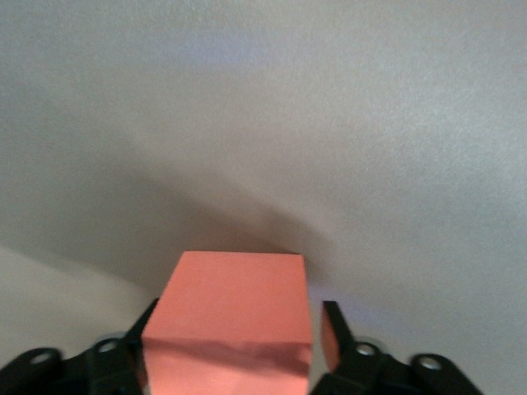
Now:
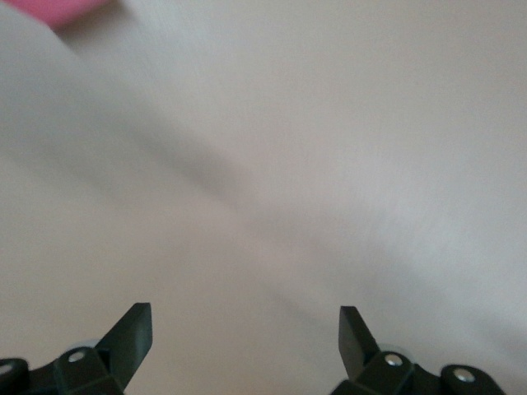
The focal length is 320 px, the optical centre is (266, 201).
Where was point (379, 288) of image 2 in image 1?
out of view
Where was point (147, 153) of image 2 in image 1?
out of view
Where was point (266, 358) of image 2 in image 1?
hidden
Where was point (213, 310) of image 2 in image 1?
[226, 246]
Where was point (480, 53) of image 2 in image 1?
out of view
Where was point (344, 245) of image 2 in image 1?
[508, 55]
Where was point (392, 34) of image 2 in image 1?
out of view
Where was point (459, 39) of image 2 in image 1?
out of view
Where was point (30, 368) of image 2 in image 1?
on the gripper
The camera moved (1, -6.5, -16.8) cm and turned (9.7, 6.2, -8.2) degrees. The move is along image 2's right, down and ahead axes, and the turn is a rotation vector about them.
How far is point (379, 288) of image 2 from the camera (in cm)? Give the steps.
Same point in image 1: out of view, so can't triangulate
Depth ≈ 31.9 cm
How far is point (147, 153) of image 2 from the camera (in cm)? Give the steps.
Same point in image 1: out of view, so can't triangulate
Depth ≈ 28.7 cm
